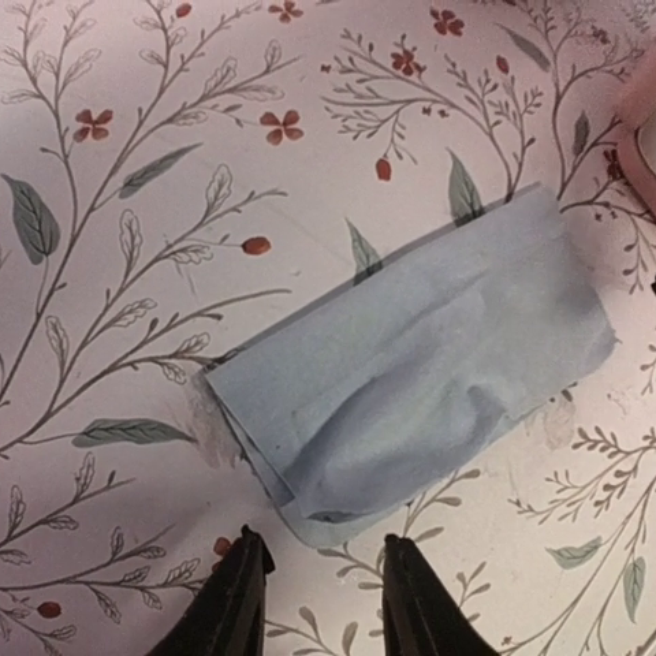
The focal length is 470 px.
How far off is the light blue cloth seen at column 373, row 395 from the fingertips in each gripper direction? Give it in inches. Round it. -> Right 1 in / up 0 in / forward 2 in.
